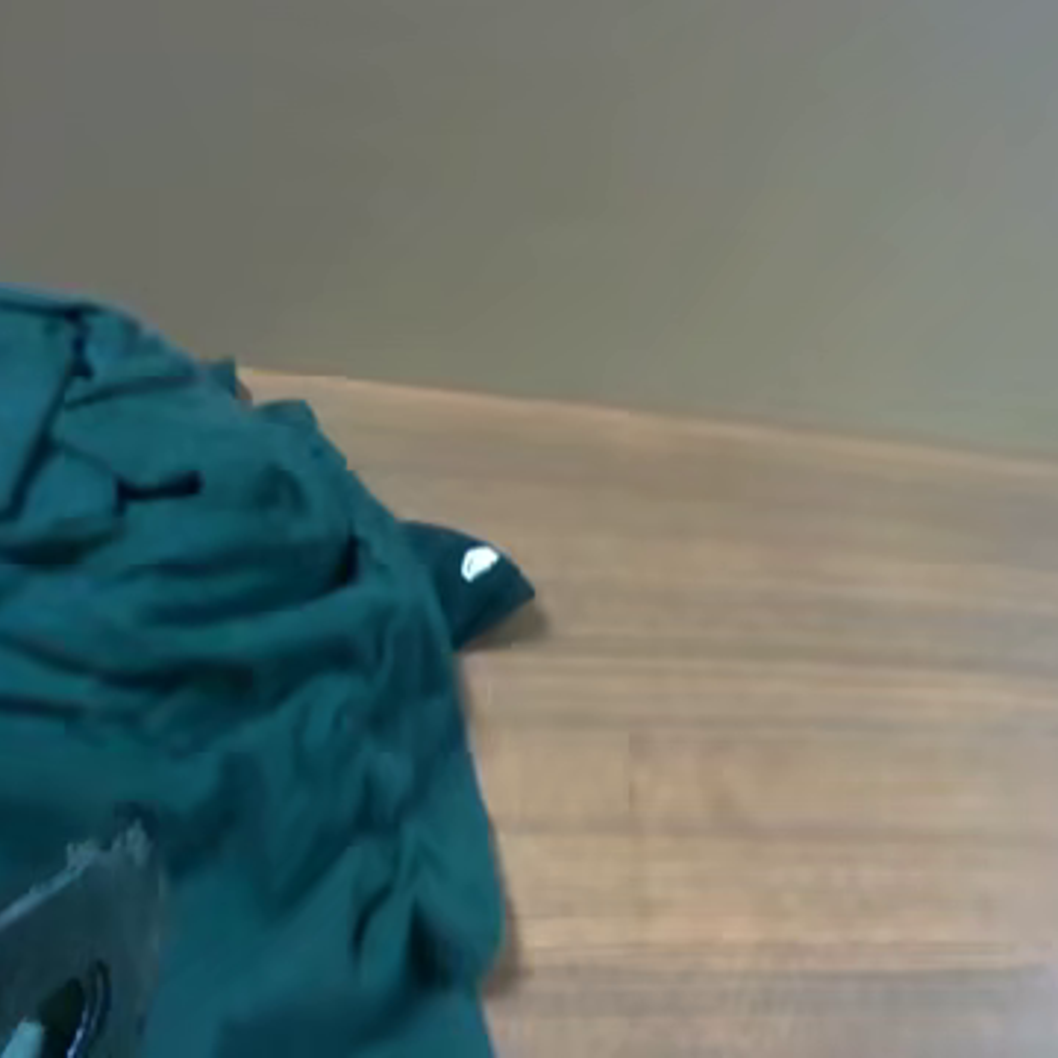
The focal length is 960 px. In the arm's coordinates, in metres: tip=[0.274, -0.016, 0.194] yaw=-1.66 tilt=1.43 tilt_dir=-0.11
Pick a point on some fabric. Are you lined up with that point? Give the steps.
Fabric: at (77, 612)
Where the gripper would land, going straight down: below the image
Gap right in the image ≈ -0.153 m
Gap up in the image ≈ 0.173 m
Image right, in the arm's axes = (cos(yaw), sin(yaw)) = (cos(-1.66), sin(-1.66)) = (-0.089, -0.996)
Image up, in the arm's axes = (-sin(yaw), cos(yaw)) = (0.996, -0.089)
Move = gap right × image right + gap up × image up = -0.153 × (-0.089, -0.996) + 0.173 × (0.996, -0.089) = (0.186, 0.137) m
New position = tip + move = (0.274, -0.016) + (0.186, 0.137) = (0.460, 0.121) m
Distance to move = √(0.186² + 0.137²) = 0.231 m
Lined up (within 0.02 m)? 0.231 ≥ 0.02, so no
